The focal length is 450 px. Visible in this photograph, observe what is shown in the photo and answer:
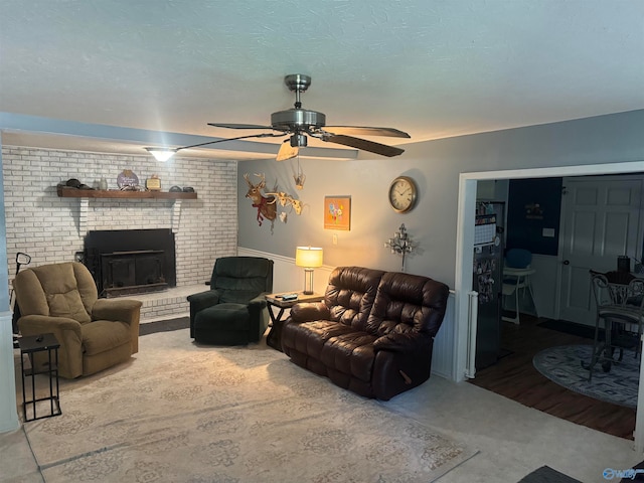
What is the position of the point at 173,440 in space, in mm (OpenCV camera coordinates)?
(-1048, 1403, 3176)

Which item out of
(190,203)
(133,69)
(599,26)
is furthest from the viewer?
(190,203)

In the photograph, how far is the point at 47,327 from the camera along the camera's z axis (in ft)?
13.1

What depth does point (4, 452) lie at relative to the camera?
3.03m

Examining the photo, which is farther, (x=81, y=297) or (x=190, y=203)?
(x=190, y=203)

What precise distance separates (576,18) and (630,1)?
6.3 inches

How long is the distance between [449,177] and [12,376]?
3972 millimetres

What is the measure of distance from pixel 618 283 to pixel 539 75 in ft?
11.1

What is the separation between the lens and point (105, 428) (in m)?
3.32

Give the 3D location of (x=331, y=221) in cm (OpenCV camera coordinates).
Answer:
(12, -24, 555)

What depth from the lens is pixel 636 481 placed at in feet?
7.02

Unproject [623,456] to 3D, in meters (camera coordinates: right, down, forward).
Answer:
(2.05, 1.46, 3.06)

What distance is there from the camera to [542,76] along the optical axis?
2133 millimetres

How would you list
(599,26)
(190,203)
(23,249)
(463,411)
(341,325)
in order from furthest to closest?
(190,203) > (23,249) > (341,325) > (463,411) > (599,26)

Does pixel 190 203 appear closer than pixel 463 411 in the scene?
No

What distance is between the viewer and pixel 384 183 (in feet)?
16.0

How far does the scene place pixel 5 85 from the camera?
7.64ft

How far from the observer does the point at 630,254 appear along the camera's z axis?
5699 millimetres

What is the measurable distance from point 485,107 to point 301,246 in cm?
364

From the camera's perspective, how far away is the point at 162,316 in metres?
6.29

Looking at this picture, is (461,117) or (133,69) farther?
(461,117)

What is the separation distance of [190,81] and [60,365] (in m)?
3.16

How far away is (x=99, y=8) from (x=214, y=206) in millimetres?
5791
